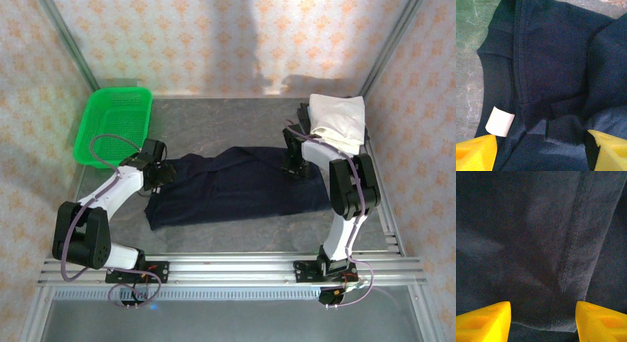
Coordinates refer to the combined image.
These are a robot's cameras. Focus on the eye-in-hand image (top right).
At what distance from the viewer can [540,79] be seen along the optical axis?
5.46 inches

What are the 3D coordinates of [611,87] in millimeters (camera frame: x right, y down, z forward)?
(59, 2, 120)

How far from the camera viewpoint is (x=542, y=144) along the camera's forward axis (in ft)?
0.448

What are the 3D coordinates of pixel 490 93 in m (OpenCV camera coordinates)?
(-0.053, 0.008, 0.144)

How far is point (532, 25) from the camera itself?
0.131 m

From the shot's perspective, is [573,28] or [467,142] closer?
[467,142]

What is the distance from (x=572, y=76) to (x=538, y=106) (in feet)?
0.147

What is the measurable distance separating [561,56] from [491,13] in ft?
0.275

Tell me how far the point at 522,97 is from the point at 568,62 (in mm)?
57

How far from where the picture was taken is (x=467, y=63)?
0.461 ft

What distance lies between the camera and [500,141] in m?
0.143

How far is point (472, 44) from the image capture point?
14.0 cm

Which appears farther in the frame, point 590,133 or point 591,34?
point 591,34

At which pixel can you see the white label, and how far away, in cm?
[500,121], 13.6 cm

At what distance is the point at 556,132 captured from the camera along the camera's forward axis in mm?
105

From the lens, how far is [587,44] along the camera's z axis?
14.3 cm

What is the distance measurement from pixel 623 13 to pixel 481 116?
19.1cm
